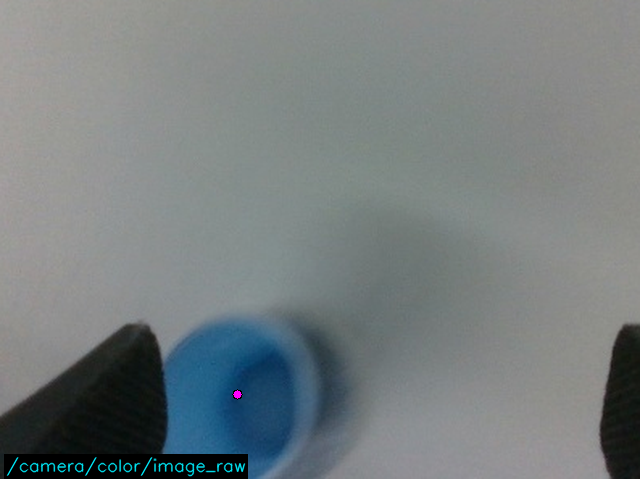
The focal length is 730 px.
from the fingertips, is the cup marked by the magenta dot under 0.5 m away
yep

